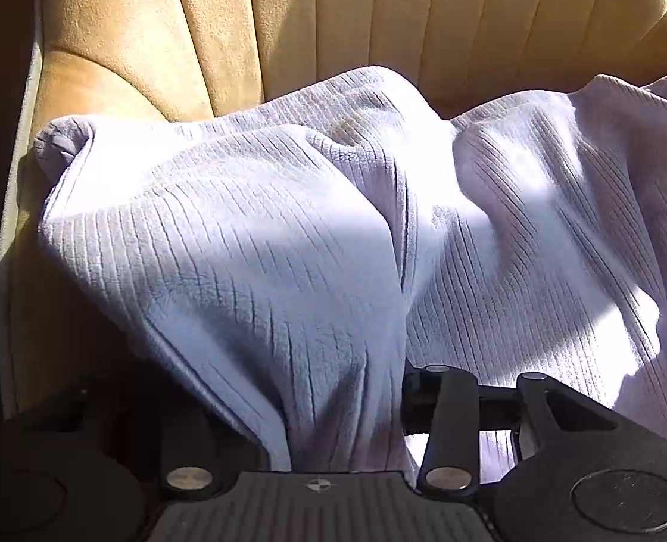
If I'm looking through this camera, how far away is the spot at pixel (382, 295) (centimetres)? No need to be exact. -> 11 centimeters
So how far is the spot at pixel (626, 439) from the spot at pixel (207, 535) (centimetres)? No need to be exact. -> 7 centimeters
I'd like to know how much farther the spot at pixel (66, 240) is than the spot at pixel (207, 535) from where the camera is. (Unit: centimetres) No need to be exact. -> 4 centimeters
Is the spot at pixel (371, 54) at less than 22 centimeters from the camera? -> no
